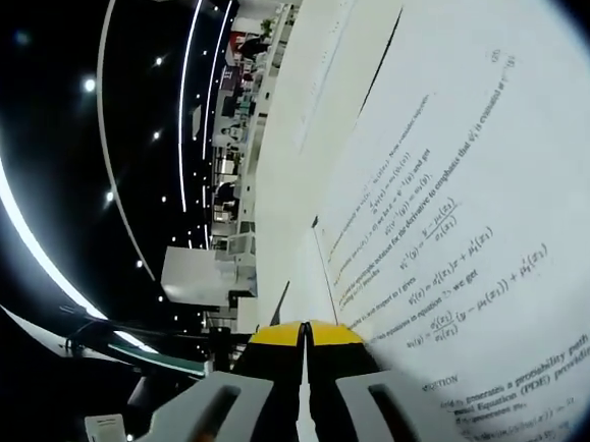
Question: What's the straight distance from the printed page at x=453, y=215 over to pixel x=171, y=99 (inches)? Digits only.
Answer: 201

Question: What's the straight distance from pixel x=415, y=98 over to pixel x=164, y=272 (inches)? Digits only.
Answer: 193

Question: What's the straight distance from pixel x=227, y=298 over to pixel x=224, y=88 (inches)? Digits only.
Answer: 180

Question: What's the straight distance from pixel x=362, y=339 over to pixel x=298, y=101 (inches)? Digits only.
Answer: 13

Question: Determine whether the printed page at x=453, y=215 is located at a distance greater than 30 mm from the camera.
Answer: Yes

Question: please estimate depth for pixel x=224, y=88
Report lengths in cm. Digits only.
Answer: 400

